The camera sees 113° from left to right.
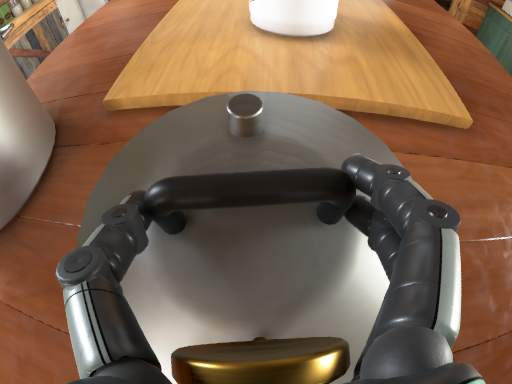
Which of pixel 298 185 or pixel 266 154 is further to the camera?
pixel 266 154

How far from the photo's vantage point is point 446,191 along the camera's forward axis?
10.29 inches

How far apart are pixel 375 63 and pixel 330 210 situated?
1.161 feet

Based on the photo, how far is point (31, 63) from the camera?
138.4 cm

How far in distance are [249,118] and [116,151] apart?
22.9 cm

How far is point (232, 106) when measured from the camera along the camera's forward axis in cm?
15.9

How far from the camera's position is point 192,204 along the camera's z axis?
10.8cm

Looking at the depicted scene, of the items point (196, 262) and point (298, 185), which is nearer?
point (298, 185)

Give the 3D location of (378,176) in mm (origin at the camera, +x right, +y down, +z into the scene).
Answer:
(50, -6, 98)

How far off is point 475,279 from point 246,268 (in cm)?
26.7

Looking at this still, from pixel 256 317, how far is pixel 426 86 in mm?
419

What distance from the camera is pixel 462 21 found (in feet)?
6.599

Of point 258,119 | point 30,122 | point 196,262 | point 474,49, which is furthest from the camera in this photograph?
point 474,49

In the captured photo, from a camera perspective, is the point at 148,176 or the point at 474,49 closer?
the point at 148,176

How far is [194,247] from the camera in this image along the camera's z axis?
13.7cm

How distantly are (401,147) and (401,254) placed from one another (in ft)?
0.940

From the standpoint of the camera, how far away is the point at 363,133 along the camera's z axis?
0.650 feet

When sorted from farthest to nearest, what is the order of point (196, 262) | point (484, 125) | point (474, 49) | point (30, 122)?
point (474, 49) → point (484, 125) → point (30, 122) → point (196, 262)

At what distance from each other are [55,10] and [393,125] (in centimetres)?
279.6

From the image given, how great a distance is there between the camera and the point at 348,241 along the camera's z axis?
5.43 inches

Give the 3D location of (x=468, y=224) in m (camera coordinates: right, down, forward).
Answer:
(0.257, 0.039, 0.238)

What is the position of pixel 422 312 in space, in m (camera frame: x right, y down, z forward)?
(0.032, 0.023, 0.039)

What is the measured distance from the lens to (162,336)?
121 millimetres
